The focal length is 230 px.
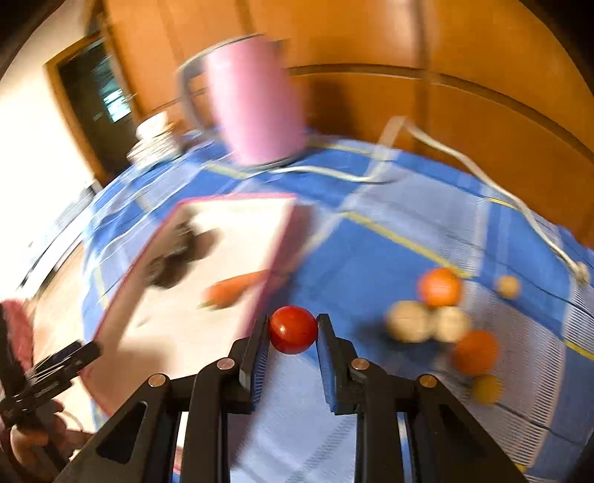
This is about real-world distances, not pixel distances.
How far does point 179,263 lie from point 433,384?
0.900ft

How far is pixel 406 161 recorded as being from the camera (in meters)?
0.31

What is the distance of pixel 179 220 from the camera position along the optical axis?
30.5cm

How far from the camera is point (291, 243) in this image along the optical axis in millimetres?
245

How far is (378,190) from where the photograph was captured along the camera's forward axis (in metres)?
0.28

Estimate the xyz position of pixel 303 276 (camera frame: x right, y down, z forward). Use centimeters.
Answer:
(1.1, 1.7, 21.7)

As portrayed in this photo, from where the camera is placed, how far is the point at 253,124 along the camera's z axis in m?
0.30

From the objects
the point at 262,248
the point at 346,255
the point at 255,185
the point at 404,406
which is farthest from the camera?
the point at 255,185

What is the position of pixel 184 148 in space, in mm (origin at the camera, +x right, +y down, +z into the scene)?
(-334, -342, 591)

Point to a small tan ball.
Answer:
[508,287]

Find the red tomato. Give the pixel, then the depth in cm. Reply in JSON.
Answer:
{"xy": [293, 329], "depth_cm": 10.8}

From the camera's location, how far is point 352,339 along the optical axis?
17.2 centimetres

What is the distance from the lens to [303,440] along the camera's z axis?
12.6cm

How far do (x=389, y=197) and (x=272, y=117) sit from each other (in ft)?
0.68

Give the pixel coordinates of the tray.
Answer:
(275, 256)

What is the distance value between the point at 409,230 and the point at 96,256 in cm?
54.0

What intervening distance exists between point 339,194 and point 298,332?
0.22 m

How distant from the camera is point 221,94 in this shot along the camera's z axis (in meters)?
0.27

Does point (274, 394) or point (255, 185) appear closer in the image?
point (274, 394)
